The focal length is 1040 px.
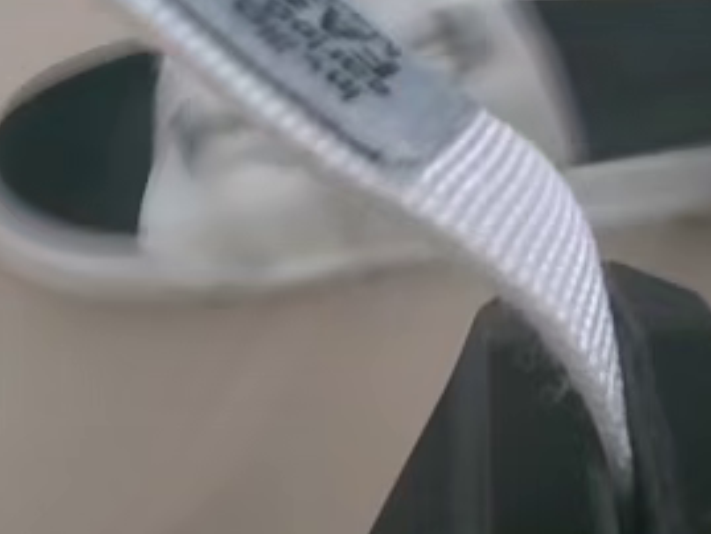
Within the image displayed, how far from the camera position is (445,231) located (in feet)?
0.214

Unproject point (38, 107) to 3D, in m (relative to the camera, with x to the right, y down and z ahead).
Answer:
(-0.086, -0.044, 0.299)

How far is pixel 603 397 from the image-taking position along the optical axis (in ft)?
0.215

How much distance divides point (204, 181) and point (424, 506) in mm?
198

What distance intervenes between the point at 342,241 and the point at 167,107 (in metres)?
0.056

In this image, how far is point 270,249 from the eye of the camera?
25.7 cm

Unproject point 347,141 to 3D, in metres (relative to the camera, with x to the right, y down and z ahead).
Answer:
(0.000, -0.008, 0.064)

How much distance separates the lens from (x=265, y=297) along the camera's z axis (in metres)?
0.269

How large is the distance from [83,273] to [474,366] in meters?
0.212

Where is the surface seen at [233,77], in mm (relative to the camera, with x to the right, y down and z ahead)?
(-7, -11, 62)

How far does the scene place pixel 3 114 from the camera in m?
0.298

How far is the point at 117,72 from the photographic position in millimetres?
306

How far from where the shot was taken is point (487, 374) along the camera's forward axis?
0.069m

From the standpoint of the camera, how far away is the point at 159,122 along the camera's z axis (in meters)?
0.274

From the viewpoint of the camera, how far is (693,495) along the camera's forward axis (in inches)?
2.36
